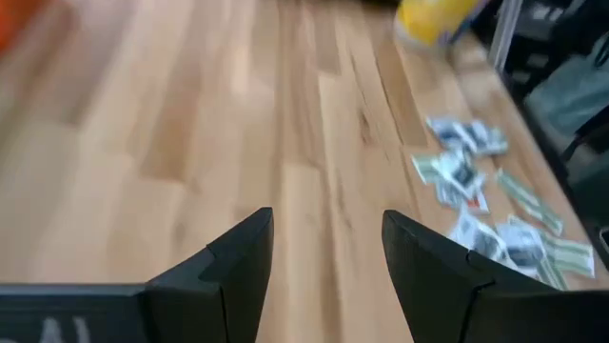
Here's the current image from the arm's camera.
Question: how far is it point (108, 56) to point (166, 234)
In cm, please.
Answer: 20.5 cm

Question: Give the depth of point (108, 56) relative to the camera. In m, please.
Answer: 0.309 m

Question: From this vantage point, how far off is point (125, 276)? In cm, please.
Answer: 21.0 cm

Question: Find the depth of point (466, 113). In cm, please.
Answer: 42.0 cm

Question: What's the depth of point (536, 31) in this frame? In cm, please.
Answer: 58.6 cm

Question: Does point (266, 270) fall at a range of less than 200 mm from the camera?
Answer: yes

